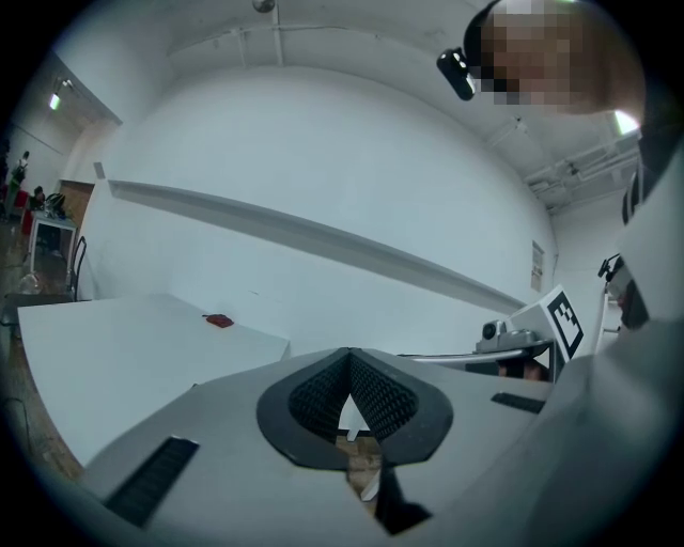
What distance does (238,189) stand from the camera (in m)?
0.728

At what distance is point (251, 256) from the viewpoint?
850mm

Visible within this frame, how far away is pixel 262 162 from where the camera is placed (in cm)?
74.3

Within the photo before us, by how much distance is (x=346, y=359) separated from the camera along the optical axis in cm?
9.9

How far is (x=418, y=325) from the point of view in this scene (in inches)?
36.80

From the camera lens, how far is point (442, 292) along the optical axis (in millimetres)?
944

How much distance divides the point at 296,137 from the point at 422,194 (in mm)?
803

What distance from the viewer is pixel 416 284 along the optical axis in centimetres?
92.4

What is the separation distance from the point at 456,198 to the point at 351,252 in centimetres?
75.2

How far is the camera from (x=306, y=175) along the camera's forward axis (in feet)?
2.503

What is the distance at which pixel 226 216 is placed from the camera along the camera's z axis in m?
0.833

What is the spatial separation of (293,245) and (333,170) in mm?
460

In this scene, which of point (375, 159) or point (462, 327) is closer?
point (375, 159)

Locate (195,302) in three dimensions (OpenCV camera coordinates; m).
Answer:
(-0.953, 0.204, 0.810)

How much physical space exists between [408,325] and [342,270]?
53.1 cm

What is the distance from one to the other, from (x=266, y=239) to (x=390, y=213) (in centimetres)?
69.6

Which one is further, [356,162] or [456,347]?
[456,347]

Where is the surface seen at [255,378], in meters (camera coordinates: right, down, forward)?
(-0.043, 0.054, 0.066)

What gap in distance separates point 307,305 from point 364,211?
592 mm

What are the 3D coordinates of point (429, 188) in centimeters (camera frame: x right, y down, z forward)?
(49.4, -47.9, 81.0)

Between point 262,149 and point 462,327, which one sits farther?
point 462,327
